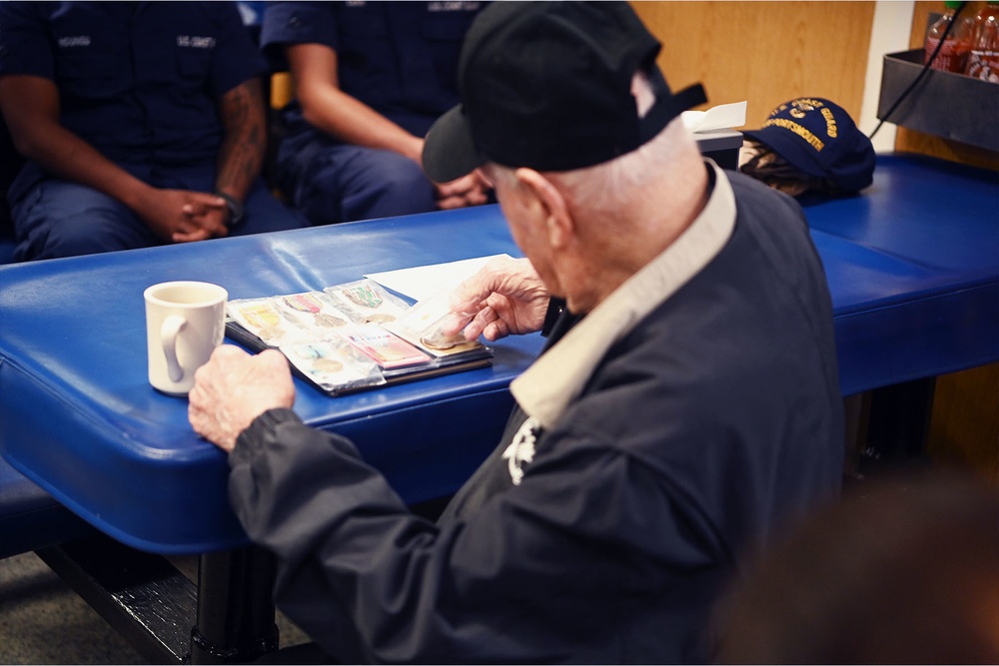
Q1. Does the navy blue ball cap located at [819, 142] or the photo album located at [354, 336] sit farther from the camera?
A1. navy blue ball cap

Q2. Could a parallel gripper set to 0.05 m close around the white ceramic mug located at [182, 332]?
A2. no

